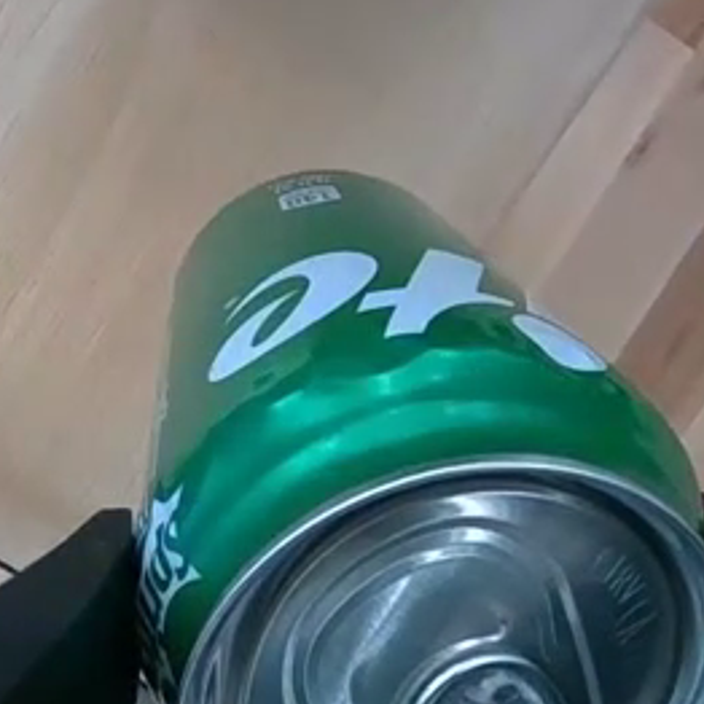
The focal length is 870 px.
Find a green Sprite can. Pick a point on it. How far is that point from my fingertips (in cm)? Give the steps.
Where the fingertips would meet: pixel (368, 554), depth ≈ 11.0 cm
Green Sprite can: pixel (433, 605), depth ≈ 7.4 cm
Forward = object depth - fingertip depth = 7.4 - 11.0 = -3.6 cm
Right of the fingertips ≈ 0.2 cm
Down from the fingertips ≈ -0.2 cm
Straight-line distance = √(forward² + right² + down²) = √((-3.6)² + 0.2² + (-0.2)²) = 3.6 cm
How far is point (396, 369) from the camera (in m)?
0.08
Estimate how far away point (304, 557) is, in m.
0.07
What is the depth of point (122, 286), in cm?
20.3
